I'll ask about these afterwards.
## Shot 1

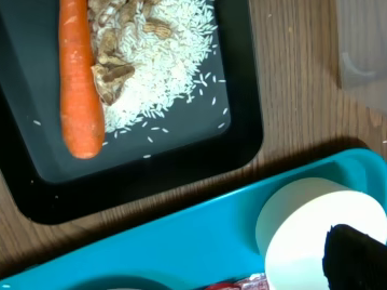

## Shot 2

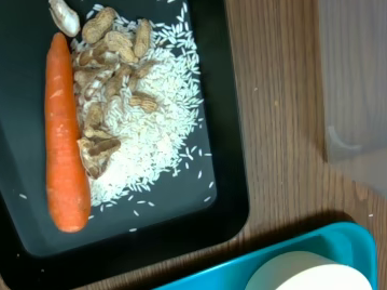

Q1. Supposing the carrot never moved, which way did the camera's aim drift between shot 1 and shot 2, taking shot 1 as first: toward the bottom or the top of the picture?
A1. the top

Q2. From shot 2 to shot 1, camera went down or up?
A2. down

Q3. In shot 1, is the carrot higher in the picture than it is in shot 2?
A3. yes

